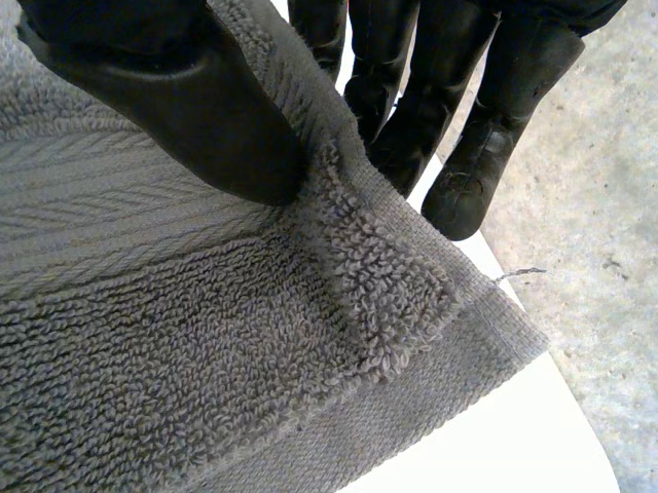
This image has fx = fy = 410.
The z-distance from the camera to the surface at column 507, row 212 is 48.5cm.
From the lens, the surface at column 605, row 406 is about 46.8cm away.
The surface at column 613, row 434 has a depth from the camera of 47.1cm.
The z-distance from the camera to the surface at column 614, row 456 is 47.6cm.
